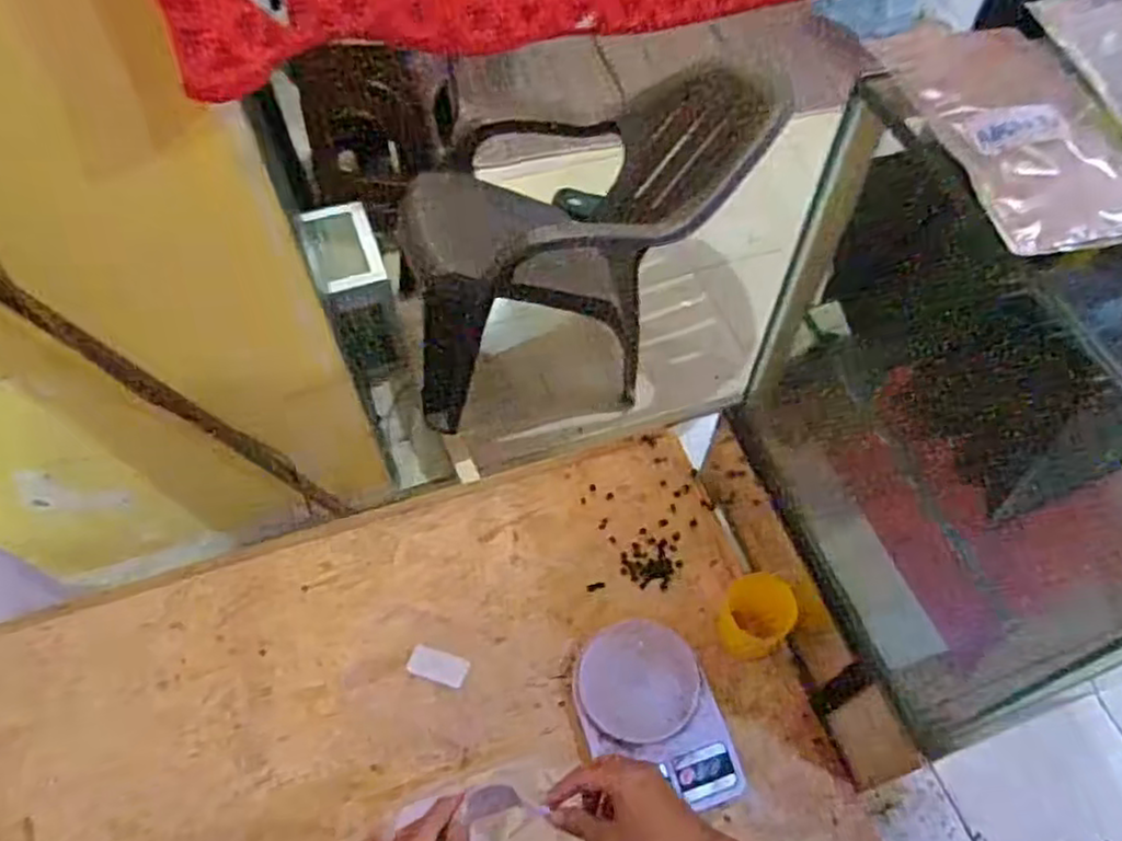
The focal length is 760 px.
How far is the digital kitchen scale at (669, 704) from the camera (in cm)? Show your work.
Opposite edges: (623, 621), (703, 812)
Physical span ≈ 21.4 cm
Apparent span = √((703 − 623)² + (812 − 621)²) = 207 px
Depth = focal length × physical span ÷ apparent span = 760 × 21.4 ÷ 207 = 78.6 cm
